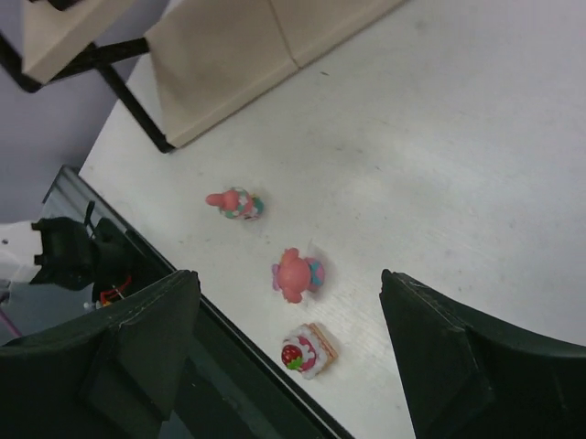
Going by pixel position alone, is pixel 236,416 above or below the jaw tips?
below
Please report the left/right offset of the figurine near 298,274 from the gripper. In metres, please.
right: 0.010 m
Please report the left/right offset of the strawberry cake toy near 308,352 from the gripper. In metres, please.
right: 0.020 m
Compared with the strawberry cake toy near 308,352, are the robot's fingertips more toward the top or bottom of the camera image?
top
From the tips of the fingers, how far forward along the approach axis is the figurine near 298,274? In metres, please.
0.120 m
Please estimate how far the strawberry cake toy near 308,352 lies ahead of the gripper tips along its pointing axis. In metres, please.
0.049 m
